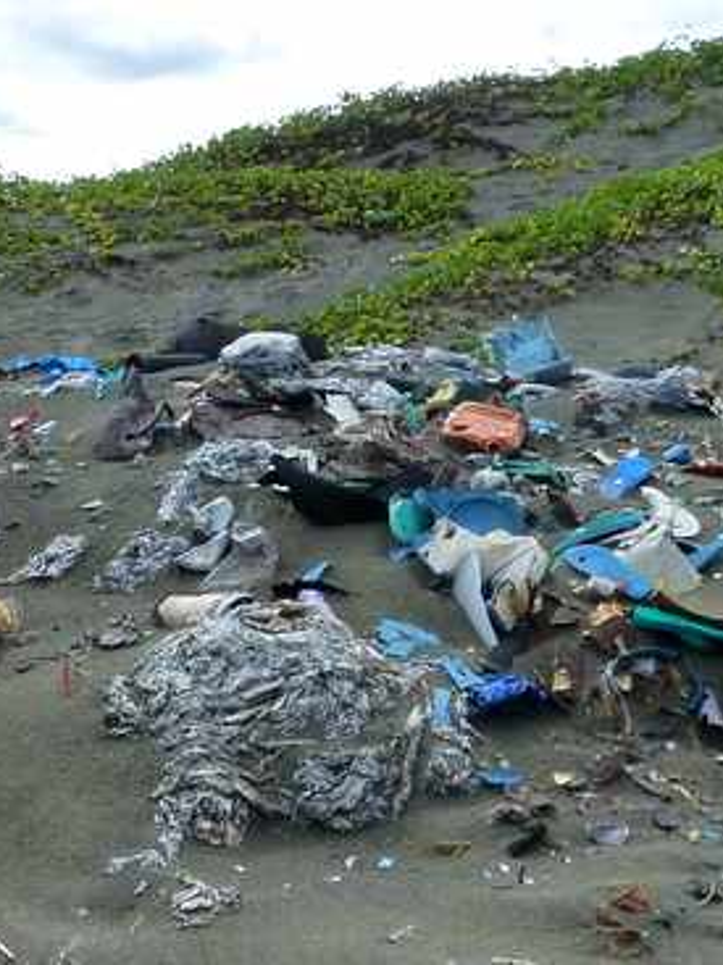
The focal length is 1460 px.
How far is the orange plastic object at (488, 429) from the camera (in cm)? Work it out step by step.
Opposite edges: (439, 424), (527, 431)
Actual size: about 37.0 cm
Size in pixels = sqrt((527 - 439)^2 + (431 - 424)^2) = 88 px
Depth = focal length * actual size / size in pixels = 1460 * 37.0 / 88 = 613.9 cm
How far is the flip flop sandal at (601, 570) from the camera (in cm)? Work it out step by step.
Opposite edges: (561, 552), (654, 591)
Actual size: about 32.0 cm
Size in pixels = sqrt((654 - 561)^2 + (591 - 552)^2) = 101 px
Depth = focal length * actual size / size in pixels = 1460 * 32.0 / 101 = 462.6 cm
